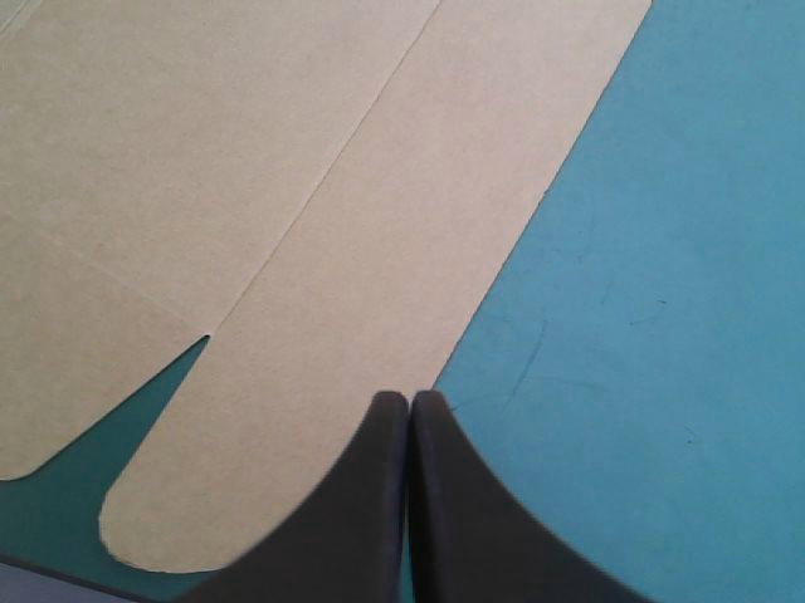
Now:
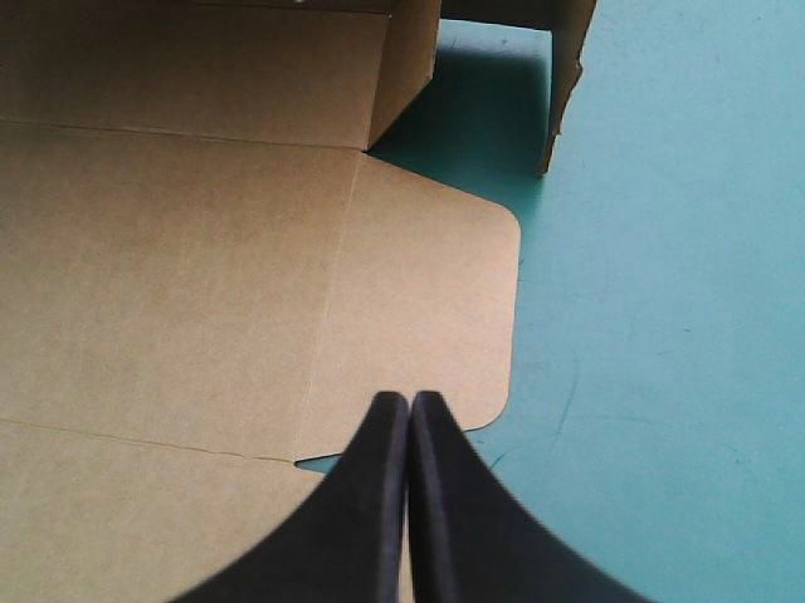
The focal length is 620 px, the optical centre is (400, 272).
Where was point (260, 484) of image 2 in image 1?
[195, 411]
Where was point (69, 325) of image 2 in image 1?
out of view
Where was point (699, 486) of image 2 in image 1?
[648, 462]
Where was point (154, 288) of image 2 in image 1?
[92, 182]
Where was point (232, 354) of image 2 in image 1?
[175, 268]
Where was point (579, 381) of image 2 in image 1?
[544, 341]
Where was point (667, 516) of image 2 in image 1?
[611, 488]
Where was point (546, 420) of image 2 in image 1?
[505, 378]
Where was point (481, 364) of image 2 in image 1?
[445, 312]
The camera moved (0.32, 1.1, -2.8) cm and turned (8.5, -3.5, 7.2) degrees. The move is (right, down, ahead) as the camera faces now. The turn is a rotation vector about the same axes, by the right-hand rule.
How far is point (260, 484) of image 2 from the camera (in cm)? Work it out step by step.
In image 1: (195, 411)
Lens distortion: small
Without the rotation = (195, 411) rotated by (-8.5, 3.5, -7.2) degrees = (253, 532)
Shift in y = 532 - 484 = 48 px
Pixels from centre = 532 - 272 = 260 px
Depth = (focal length * move down - pixels from centre * move ahead) / shift = (620 * 1.1 - 260 * (-2.8)) / 48 = (682 - (-728)) / 48 = 1410 / 48 = 29.4 cm
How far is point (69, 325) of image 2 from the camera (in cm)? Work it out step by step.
In image 1: out of view, so can't triangulate
Estimated depth ≈ 33.6 cm
